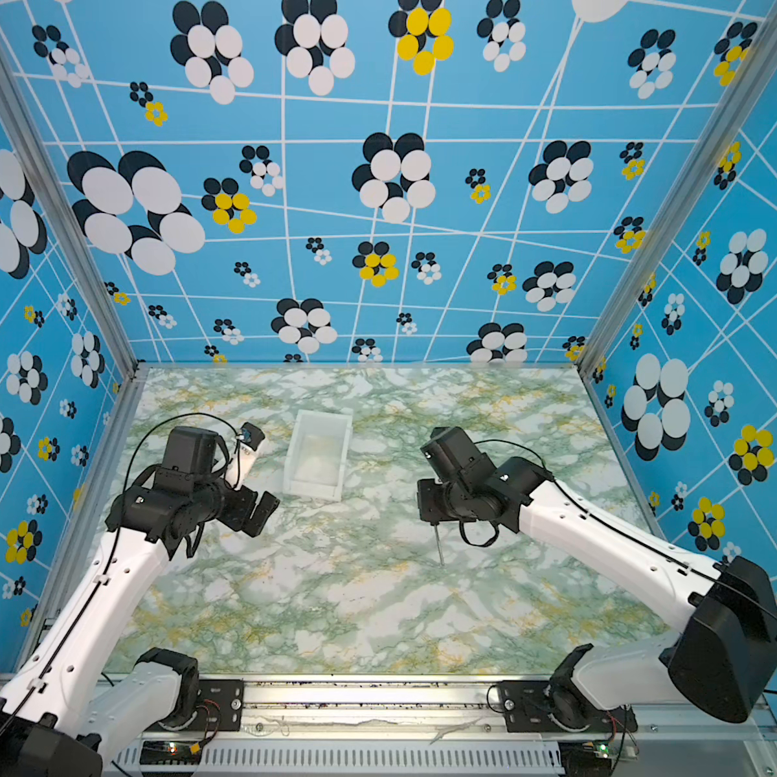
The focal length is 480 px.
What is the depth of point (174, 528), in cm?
53.0
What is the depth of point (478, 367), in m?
1.248
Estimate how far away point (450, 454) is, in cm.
63.7
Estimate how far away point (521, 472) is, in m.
0.581
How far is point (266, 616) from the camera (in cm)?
84.0
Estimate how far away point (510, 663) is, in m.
0.794
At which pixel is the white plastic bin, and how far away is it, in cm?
(321, 438), 107.8 cm
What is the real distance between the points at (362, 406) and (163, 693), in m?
0.711
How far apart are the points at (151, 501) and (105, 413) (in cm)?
73.1
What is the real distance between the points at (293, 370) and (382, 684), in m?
0.725
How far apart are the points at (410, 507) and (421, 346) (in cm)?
45.0
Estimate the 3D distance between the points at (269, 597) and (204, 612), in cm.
11.6
